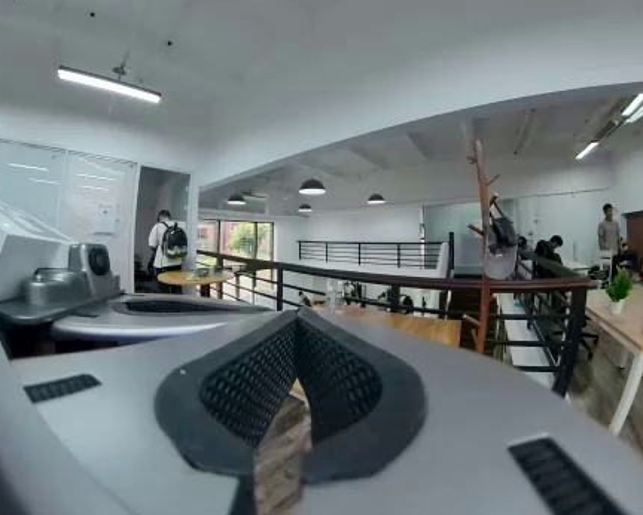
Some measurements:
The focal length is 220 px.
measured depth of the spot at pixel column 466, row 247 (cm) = 647.9
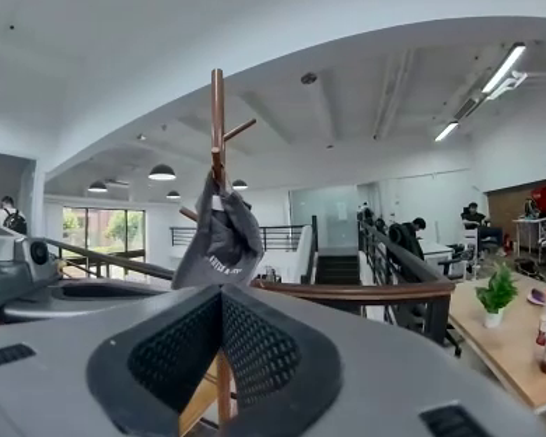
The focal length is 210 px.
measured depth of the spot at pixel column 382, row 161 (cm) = 556.2
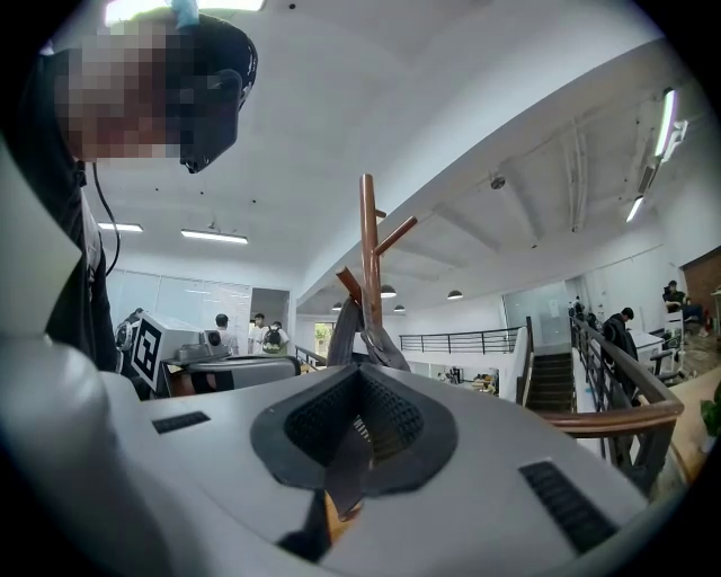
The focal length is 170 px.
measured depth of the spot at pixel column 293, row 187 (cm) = 238.1
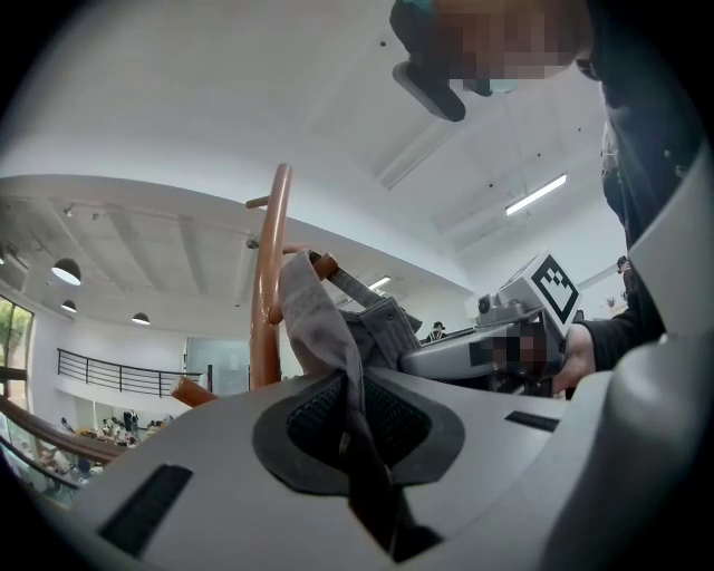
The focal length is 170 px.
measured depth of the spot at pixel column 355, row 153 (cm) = 171.5
